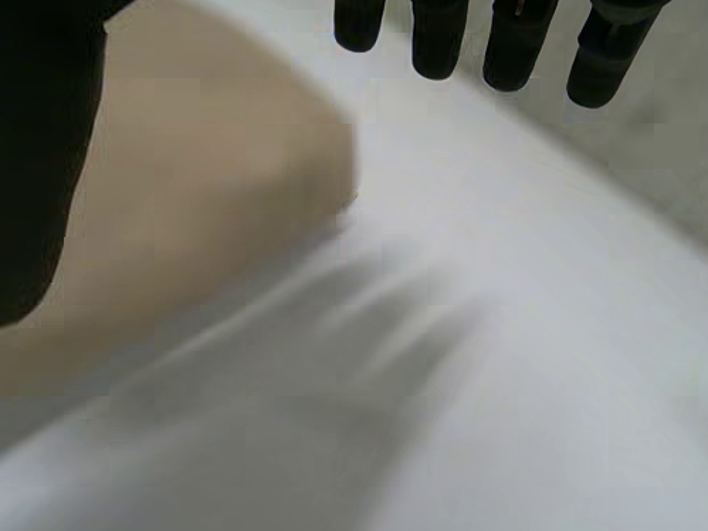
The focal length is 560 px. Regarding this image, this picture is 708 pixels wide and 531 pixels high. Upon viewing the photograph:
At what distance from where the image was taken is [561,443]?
236 millimetres

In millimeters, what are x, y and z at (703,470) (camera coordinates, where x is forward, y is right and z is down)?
(267, 165, 97)

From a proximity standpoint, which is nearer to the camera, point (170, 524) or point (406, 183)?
point (170, 524)

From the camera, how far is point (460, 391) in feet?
0.760

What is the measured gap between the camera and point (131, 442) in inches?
6.32

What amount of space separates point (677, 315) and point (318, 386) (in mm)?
305

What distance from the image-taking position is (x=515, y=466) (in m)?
0.214

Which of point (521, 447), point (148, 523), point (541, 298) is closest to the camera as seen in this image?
point (148, 523)

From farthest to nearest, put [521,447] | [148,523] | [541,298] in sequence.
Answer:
[541,298]
[521,447]
[148,523]

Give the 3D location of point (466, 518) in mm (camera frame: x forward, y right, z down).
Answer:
(187, 38, 85)

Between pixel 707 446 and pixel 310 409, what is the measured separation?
0.718 ft

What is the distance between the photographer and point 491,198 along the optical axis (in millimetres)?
396

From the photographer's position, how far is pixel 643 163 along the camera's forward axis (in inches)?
23.00

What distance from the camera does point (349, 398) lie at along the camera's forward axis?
0.204 meters

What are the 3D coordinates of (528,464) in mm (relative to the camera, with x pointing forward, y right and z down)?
(218, 68, 78)

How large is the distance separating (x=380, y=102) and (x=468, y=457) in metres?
0.302

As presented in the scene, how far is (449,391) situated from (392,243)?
0.296 feet

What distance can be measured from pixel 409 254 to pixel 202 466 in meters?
0.160

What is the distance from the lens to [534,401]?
248 millimetres

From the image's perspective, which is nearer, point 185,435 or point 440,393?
point 185,435

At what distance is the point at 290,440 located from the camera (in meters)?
0.180

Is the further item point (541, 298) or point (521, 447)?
point (541, 298)

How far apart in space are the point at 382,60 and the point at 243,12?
0.139 metres
